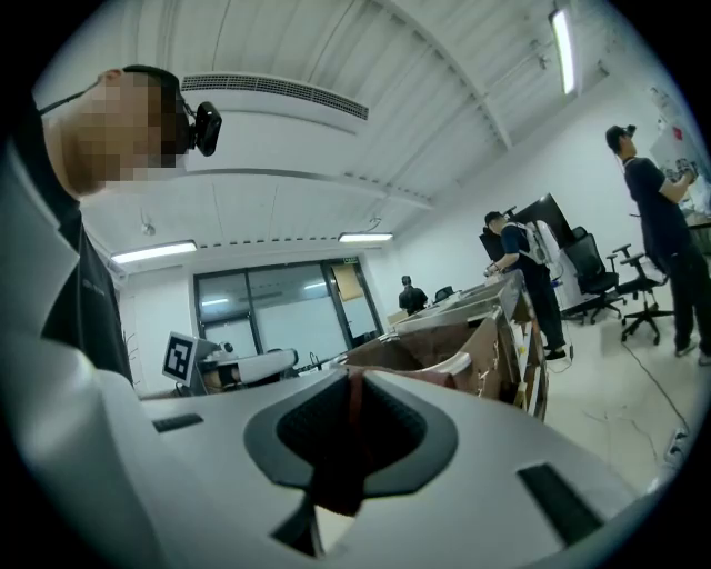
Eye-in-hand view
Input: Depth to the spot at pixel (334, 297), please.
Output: 11.8 feet from the camera.
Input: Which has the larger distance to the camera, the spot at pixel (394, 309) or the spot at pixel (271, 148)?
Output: My answer is the spot at pixel (394, 309).
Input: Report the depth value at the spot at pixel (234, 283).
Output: Its depth is about 9.1 feet.
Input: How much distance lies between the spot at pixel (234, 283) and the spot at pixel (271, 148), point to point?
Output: approx 8.5 feet
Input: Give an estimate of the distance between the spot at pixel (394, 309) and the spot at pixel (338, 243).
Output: roughly 6.4 feet
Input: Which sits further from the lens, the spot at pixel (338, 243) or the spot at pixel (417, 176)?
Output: The spot at pixel (338, 243) is the more distant one.
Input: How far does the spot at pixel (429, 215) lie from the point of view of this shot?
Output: Looks like 10.7 feet.
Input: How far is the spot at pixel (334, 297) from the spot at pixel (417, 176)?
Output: My estimate is 9.2 feet.
